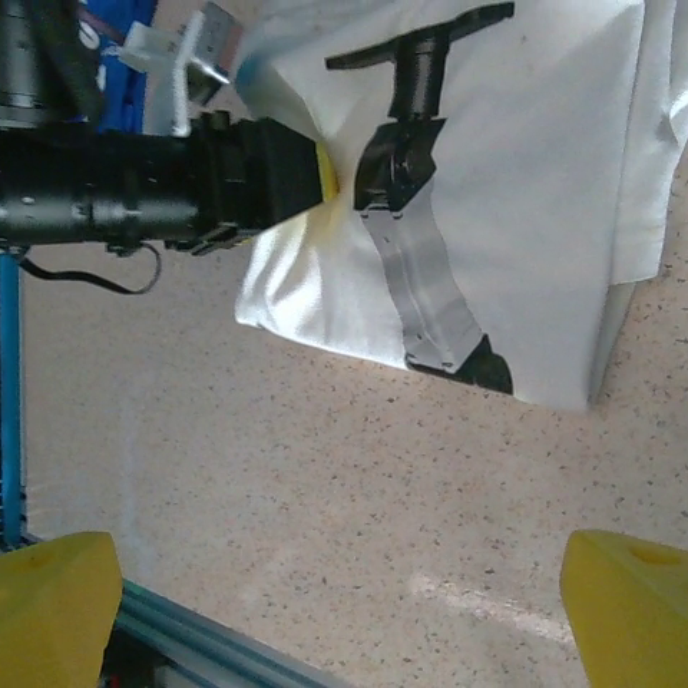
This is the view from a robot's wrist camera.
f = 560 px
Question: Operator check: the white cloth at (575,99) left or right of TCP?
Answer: Right

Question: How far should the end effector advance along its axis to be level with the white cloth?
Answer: About 0.214 meters

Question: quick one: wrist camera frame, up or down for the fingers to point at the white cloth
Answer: Up

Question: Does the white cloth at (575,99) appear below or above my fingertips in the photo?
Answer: Above

